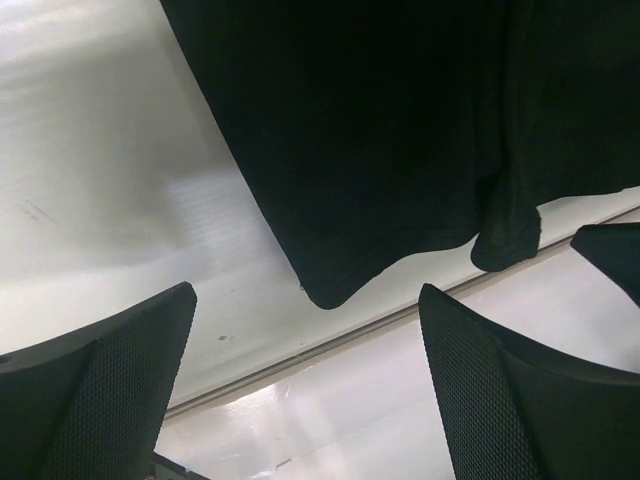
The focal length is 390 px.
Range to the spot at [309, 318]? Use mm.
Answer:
221 millimetres
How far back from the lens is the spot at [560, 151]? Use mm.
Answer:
196 millimetres
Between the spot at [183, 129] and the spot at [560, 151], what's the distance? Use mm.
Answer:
179 millimetres
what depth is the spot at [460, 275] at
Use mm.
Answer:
245 millimetres
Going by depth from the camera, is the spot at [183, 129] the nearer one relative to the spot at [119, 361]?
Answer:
nope
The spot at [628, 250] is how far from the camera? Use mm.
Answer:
166 millimetres
